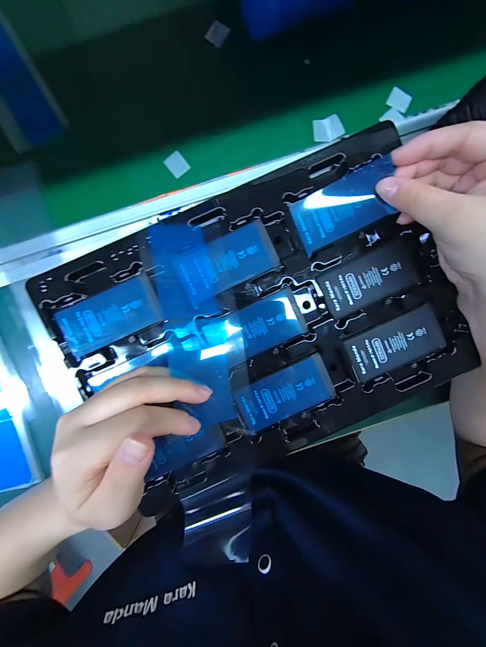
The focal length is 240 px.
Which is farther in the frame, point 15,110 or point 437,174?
point 15,110

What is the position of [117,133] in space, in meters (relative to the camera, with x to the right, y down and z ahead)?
(-0.148, -0.224, 0.295)

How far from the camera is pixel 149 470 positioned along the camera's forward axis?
21.1cm

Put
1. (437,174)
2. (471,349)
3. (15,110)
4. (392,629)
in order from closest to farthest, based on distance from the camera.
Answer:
(392,629)
(437,174)
(471,349)
(15,110)

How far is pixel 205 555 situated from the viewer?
0.211 meters

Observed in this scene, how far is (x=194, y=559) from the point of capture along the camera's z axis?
211 mm

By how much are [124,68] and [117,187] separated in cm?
12.1

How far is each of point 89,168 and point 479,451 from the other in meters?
0.539

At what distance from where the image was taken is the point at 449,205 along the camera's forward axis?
15.5 cm

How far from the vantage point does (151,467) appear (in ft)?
0.697

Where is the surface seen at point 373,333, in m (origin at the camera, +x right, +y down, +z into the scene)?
(0.117, 0.010, 0.214)

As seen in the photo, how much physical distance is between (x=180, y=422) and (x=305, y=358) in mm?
118

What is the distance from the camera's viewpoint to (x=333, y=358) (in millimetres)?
220

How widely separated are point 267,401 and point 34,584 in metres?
0.300

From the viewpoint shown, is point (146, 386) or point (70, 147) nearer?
point (146, 386)

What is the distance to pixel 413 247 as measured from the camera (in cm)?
21.3

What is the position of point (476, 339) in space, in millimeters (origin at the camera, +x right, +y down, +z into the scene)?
(199, 14, 200)

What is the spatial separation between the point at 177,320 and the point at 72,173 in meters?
0.233

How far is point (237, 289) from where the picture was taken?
21.2cm

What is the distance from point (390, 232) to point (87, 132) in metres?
0.345

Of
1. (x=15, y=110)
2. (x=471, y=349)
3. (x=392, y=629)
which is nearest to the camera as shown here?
(x=392, y=629)

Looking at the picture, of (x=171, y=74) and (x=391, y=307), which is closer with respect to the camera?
(x=391, y=307)

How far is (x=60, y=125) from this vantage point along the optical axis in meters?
0.280
